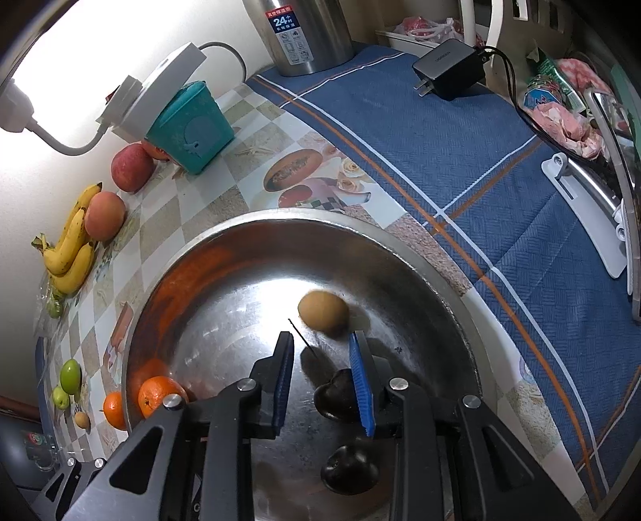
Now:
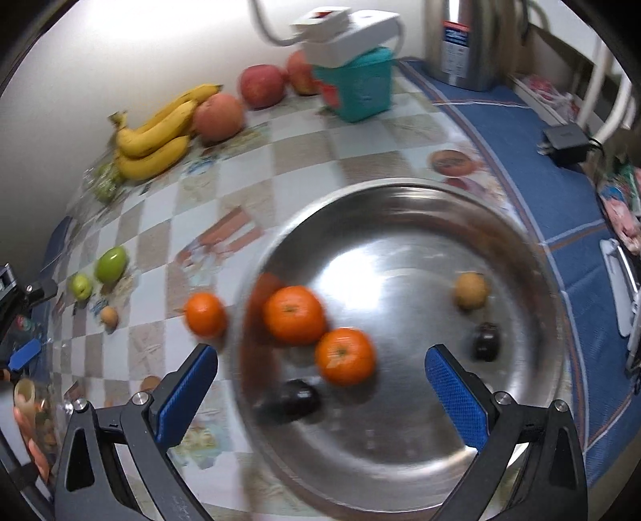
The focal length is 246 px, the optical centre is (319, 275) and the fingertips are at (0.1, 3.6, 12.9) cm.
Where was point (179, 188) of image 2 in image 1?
[94, 295]
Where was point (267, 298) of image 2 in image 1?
[138, 392]
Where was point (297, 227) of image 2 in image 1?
[139, 322]
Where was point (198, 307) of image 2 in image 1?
[110, 405]
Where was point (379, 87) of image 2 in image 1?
[204, 126]
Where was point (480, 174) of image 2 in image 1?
[331, 164]
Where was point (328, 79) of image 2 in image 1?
[156, 144]
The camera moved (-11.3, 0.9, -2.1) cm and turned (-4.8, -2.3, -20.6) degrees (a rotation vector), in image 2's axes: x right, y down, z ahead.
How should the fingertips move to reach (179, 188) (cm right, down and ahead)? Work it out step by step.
Same point in image 1: (94, 295)
Lens distortion: too large to triangulate
Depth by eye ≈ 26.5 cm
Right of the camera ≈ -18.0 cm
Down from the camera ≈ -11.1 cm
From the fingertips = (right, down, depth) - fingertips = (-18.0, -11.1, 26.5) - (0.1, 3.6, 12.9) = (-18.1, -14.7, 13.6) cm
Between the fingers? no
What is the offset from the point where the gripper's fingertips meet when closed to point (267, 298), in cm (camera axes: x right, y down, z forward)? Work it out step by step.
Same point in image 1: (138, 392)
Lens distortion: too large to triangulate
Depth by eye ≈ 16.7 cm
Right of the camera = (x - centre x) × depth / focal length = (267 - 319) × 16.7 / 246 = -3.5 cm
Down from the camera = (y - centre y) × depth / focal length = (298 - 275) × 16.7 / 246 = 1.6 cm
From the fingertips = (right, down, depth) - fingertips = (-3.5, 1.6, 16.7) - (0.1, 3.6, 12.9) = (-3.6, -2.0, 3.8) cm
Between the fingers? no
